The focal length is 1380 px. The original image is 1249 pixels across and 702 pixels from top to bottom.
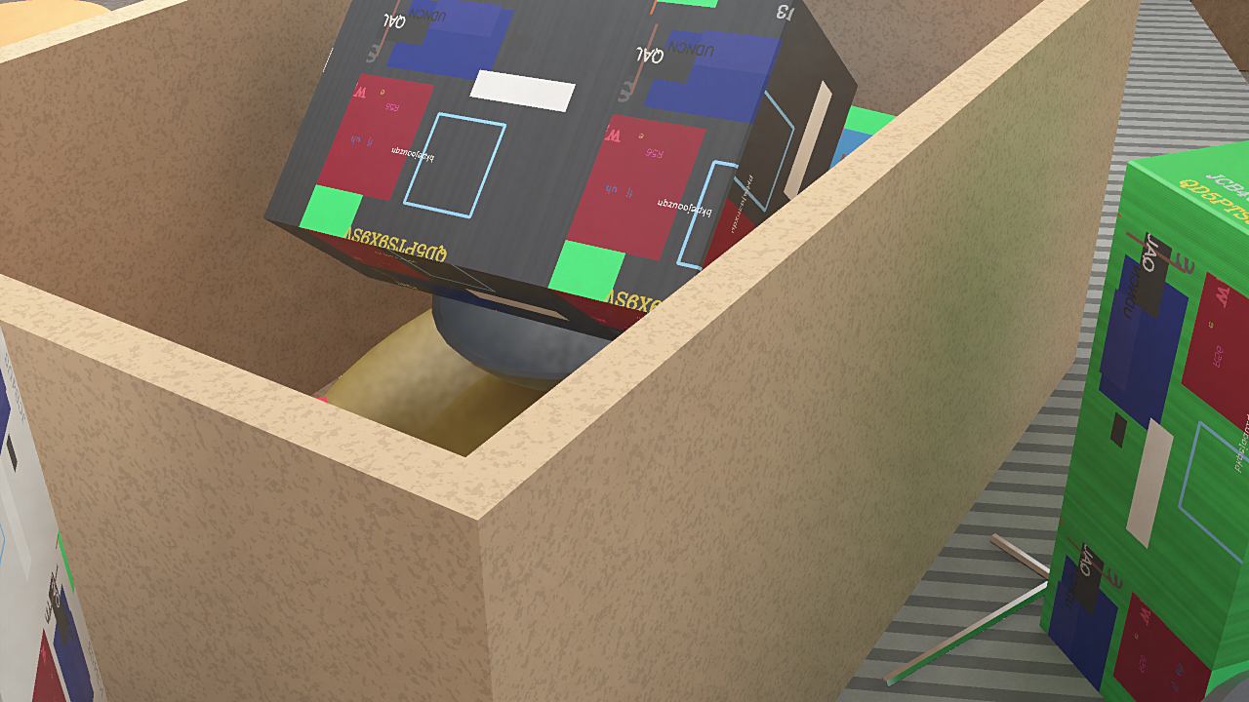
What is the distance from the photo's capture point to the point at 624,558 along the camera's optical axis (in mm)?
261

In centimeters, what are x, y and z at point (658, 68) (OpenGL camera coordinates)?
(0.9, 8.0, -38.9)

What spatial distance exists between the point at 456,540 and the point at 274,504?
4.3 cm

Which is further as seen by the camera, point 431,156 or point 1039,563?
point 1039,563

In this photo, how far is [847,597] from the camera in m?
0.39

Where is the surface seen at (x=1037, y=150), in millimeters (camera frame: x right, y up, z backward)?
(129, 63, -432)

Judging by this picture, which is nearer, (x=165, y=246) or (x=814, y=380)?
(x=814, y=380)

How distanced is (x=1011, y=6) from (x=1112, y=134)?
0.201 feet

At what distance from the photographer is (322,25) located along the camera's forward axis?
0.50 meters

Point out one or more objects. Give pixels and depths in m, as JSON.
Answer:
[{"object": "box", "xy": [559, 146], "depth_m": 0.397}]

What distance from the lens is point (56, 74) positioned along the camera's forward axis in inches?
16.29

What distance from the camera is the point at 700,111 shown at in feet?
1.24

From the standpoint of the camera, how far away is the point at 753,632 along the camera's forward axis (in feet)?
1.09

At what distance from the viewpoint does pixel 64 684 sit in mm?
230

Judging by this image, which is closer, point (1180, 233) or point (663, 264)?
point (1180, 233)

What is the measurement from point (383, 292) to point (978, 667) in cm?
28.4

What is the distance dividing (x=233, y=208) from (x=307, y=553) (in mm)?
271

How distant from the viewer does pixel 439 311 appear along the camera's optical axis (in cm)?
46.8
